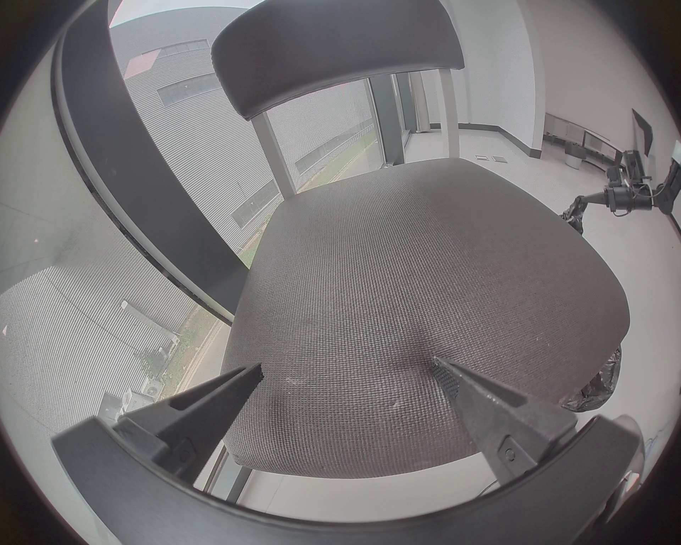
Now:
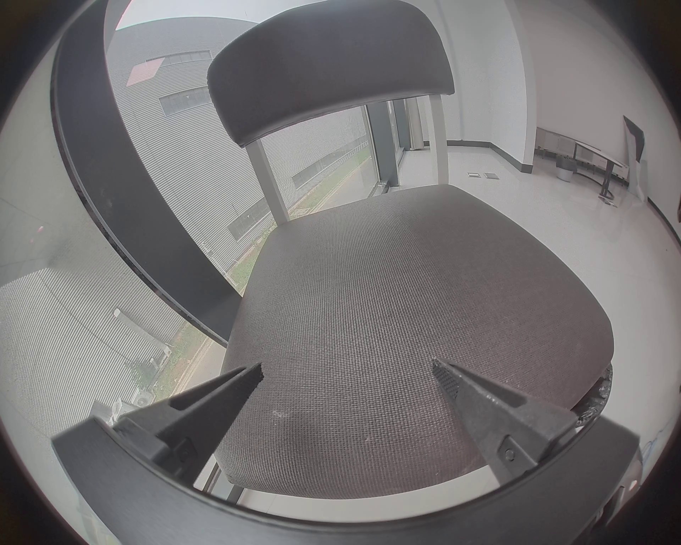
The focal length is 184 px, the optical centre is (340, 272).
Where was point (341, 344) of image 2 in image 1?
[363, 306]
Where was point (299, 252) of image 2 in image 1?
[310, 222]
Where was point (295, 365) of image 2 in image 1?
[312, 331]
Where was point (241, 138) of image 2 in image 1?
[247, 110]
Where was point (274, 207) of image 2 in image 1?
[281, 181]
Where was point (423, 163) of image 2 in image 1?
[430, 144]
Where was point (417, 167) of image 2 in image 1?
[424, 149]
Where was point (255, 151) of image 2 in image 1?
[262, 125]
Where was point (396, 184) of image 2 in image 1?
[403, 167]
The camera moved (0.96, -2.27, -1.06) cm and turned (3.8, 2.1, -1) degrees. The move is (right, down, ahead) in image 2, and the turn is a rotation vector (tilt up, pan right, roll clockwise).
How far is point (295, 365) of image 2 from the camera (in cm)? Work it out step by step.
Match in image 1: (312, 331)
Lens distortion: too large to triangulate
Depth ≈ 12.9 cm
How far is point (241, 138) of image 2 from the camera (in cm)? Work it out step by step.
Match in image 1: (247, 110)
Lens distortion: too large to triangulate
Depth ≈ 23.4 cm
